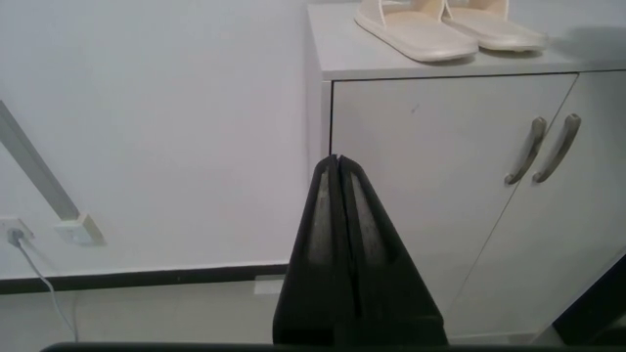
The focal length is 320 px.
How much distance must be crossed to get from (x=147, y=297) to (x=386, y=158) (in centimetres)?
93.1

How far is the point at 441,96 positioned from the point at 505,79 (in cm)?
7.8

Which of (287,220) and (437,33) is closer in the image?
(437,33)

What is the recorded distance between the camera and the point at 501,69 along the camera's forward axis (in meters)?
0.355

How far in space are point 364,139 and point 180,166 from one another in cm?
52.4

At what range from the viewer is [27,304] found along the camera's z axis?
96.5 cm

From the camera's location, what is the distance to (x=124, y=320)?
0.946m

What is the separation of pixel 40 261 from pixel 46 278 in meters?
0.072

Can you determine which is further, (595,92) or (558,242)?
(558,242)

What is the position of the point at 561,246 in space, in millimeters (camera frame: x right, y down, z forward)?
(460, 121, 567)

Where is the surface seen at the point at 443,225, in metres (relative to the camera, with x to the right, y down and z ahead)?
(0.215, 0.072, 0.506)

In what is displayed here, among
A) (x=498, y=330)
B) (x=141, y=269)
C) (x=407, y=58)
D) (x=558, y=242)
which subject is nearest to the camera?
(x=407, y=58)

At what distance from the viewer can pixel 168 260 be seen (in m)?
0.962

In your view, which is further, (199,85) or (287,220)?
(287,220)

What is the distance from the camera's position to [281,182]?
2.641 ft

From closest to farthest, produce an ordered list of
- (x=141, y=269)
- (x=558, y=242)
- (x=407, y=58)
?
(x=407, y=58) < (x=558, y=242) < (x=141, y=269)

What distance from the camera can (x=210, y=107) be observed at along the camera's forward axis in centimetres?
67.2

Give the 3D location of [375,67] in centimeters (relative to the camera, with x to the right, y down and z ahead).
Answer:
(7.0, -12.0, 33.6)

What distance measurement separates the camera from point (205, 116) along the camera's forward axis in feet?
2.247

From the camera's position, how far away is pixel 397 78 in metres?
0.348

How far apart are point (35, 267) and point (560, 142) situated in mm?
1281

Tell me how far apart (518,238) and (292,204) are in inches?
20.35

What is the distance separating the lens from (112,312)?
959 mm
